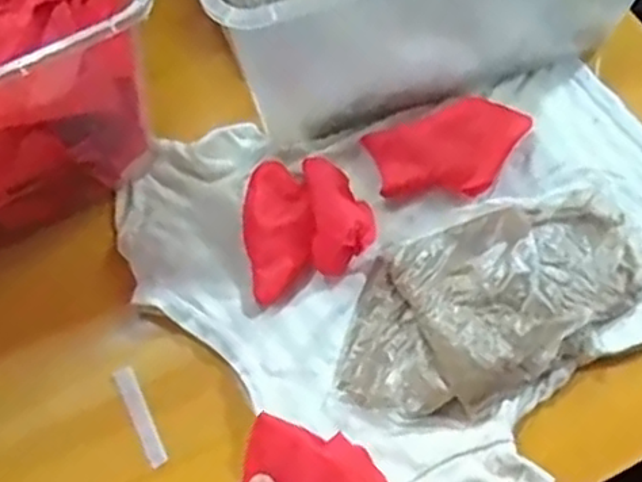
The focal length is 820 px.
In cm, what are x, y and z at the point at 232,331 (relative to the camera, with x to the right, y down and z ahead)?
(-5.0, 5.1, 46.4)

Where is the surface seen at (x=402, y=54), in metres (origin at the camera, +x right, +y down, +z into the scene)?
(0.051, -0.116, 0.511)

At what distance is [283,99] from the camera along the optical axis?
516 millimetres

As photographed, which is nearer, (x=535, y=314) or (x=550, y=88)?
(x=535, y=314)

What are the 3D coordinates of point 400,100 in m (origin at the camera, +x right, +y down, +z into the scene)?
(0.051, -0.089, 0.523)

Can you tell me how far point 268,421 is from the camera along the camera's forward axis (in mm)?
340

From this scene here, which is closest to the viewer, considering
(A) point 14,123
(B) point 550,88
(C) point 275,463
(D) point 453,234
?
(C) point 275,463

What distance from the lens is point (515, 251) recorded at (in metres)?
0.456

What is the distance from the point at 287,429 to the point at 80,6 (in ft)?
0.923

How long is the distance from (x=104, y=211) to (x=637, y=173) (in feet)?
1.096

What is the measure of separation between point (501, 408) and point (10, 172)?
0.294 metres

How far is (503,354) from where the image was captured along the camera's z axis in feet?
1.433

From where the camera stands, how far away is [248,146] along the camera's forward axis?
0.522 m

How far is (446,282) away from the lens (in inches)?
18.21

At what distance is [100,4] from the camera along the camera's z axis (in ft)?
1.531

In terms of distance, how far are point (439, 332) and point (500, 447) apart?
6.9cm

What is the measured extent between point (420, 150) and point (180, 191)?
15.1 centimetres

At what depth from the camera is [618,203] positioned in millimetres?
492

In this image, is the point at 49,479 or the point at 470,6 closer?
the point at 49,479

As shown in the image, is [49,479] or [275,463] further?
[49,479]

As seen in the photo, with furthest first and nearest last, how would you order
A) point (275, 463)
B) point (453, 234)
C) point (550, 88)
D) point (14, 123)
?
1. point (550, 88)
2. point (453, 234)
3. point (14, 123)
4. point (275, 463)

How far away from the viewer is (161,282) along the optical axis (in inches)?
18.71

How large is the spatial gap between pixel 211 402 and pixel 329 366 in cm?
6.9
